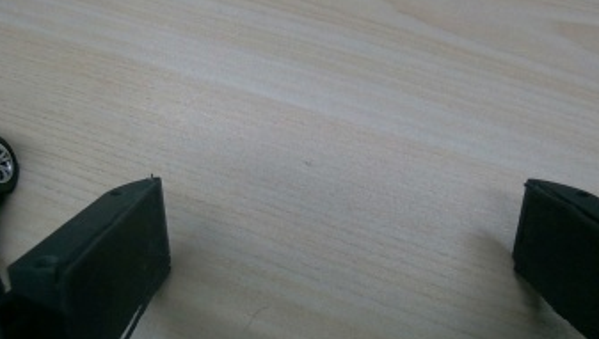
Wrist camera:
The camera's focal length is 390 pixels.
What is the distance between point (121, 174) and point (146, 244), measured point to point? In cm, please. -> 4.5
Which one is more distant from the lens: point (146, 244) or point (121, 174)? -> point (121, 174)
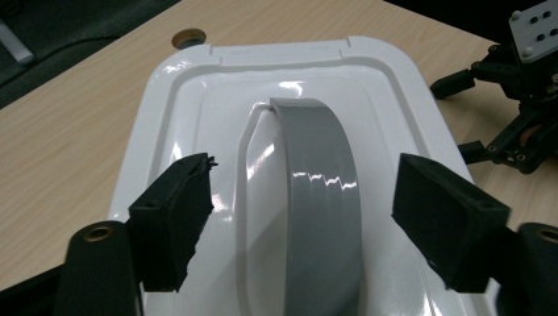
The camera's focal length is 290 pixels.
What is the distance between the white lid at (198, 86) and point (41, 46), measured point to point? In cm, please. -> 173.7
Which one is more distant from the lens: point (354, 38) or point (24, 75)? -> point (24, 75)
